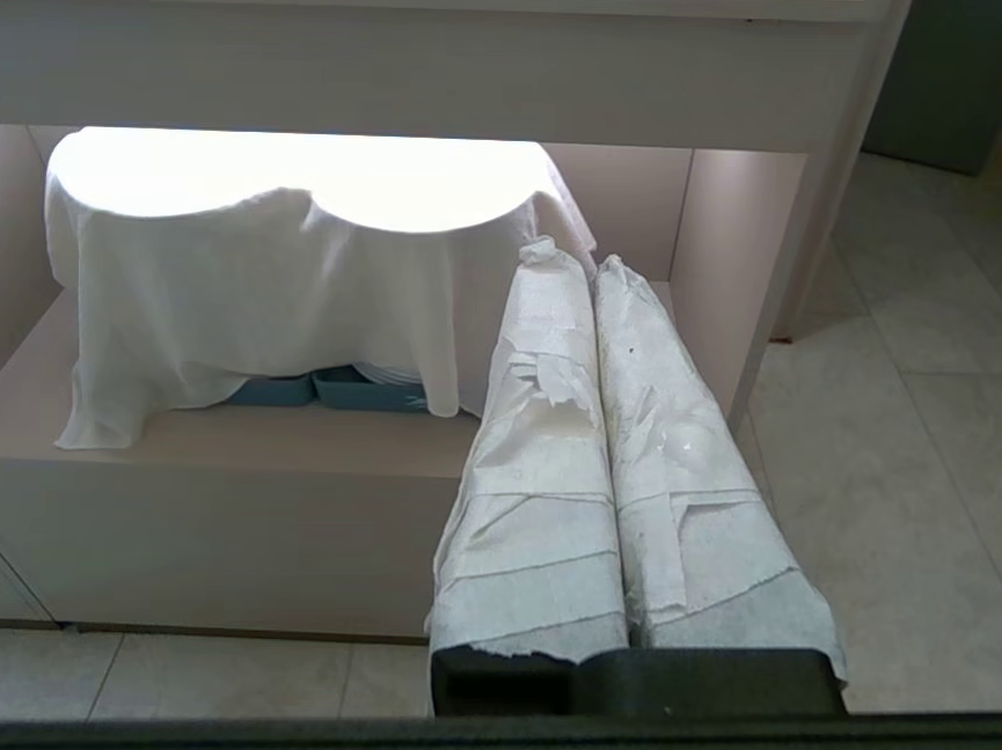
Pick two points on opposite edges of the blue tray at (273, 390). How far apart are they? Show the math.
Real span ≈ 8.4 cm
Edges: (240, 390), (314, 390)
Apparent span = 314 - 240 = 74 px
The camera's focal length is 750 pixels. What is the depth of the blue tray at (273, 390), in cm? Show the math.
Depth = focal length · real span / apparent span = 750 · 8.4 / 74 = 85.1 cm
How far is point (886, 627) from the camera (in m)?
1.123
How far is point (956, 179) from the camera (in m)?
2.006
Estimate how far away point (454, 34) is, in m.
0.487
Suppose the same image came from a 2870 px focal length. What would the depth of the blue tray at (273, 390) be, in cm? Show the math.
Depth = focal length · real span / apparent span = 2870 · 8.4 / 74 = 325.8 cm
